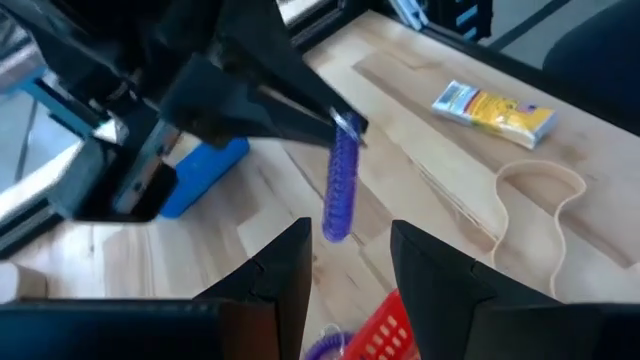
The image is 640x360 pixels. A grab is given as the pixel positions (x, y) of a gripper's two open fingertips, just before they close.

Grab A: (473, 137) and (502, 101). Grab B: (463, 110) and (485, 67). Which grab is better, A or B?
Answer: A

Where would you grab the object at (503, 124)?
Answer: [[473, 144], [508, 96]]

